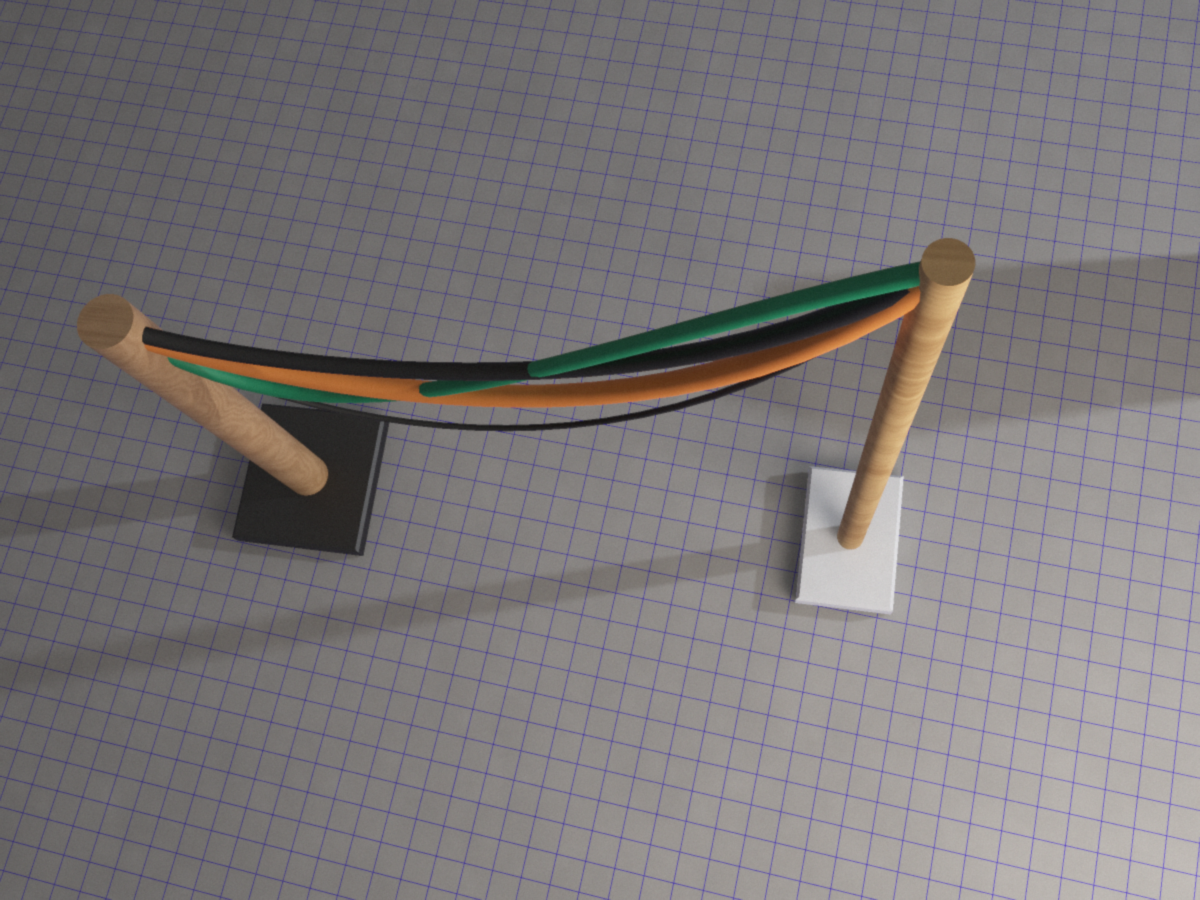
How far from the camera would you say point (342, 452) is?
838 mm

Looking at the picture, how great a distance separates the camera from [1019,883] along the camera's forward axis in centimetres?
72.8

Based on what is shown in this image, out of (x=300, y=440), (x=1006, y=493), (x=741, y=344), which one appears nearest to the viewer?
(x=741, y=344)

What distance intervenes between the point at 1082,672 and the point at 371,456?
0.473 m

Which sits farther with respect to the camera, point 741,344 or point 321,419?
point 321,419

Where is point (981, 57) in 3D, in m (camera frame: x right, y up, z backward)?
(0.271, 0.279, -0.881)

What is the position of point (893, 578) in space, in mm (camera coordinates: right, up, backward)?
(183, -80, -772)

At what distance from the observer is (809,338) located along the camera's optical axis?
1.528 feet

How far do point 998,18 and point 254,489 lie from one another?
620 millimetres

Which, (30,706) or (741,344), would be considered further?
(30,706)

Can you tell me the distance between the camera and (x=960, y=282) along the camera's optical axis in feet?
1.277

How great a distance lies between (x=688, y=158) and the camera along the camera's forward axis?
2.906ft

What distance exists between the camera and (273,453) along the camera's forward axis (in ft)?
2.458

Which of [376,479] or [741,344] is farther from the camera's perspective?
[376,479]

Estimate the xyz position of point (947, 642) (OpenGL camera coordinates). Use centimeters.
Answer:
(21.6, -12.0, -77.1)

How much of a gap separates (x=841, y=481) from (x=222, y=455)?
423mm

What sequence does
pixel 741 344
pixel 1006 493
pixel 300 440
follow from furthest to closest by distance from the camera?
pixel 300 440 > pixel 1006 493 > pixel 741 344

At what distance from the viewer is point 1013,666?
76.2 cm

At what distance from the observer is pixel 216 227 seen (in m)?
0.915

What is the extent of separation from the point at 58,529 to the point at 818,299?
0.636 metres

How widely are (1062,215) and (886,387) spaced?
0.417 meters

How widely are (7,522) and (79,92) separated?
1.122 ft

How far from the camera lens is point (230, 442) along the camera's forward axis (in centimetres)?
71.4
